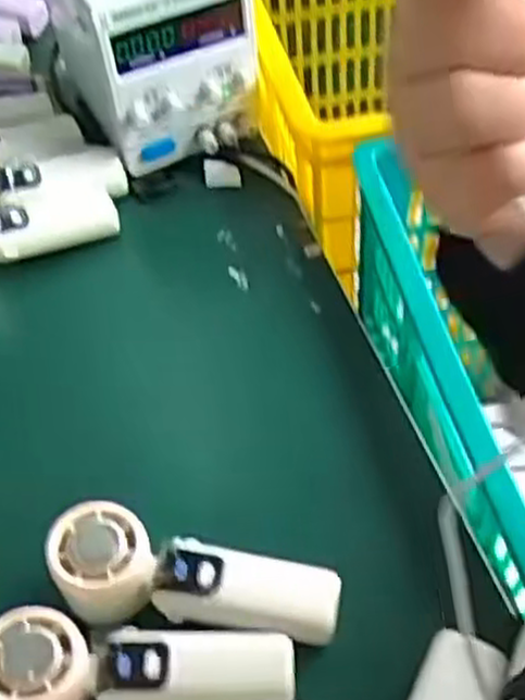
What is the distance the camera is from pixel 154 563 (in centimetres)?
48.9

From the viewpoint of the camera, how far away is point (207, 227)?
0.72m

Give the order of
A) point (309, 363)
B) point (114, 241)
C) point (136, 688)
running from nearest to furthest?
point (136, 688)
point (309, 363)
point (114, 241)

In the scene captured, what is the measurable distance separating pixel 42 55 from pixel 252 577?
2.030 ft

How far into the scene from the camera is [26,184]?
70.5 cm

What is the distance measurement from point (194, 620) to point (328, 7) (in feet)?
2.79

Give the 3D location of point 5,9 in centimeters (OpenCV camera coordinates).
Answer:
(-25.5, -33.6, 90.4)

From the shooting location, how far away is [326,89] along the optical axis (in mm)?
1189

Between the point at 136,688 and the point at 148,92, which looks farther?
the point at 148,92

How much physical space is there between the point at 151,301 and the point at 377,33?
637 millimetres

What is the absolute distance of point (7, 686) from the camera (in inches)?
16.63

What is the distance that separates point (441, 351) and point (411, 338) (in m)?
0.09

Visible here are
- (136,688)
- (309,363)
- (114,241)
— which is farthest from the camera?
(114,241)

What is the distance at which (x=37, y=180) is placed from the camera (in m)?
0.71

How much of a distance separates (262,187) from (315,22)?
0.44 m

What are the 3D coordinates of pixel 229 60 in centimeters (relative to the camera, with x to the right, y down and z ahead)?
(-2.5, -23.0, 71.4)

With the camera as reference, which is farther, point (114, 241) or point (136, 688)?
point (114, 241)

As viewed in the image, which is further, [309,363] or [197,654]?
[309,363]

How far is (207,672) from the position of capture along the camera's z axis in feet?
1.46

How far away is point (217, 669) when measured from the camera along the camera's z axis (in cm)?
44.8

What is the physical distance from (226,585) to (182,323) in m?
0.25

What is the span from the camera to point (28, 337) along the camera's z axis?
0.68 meters

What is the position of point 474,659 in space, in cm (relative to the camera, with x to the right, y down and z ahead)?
(11.7, 17.0, 44.6)
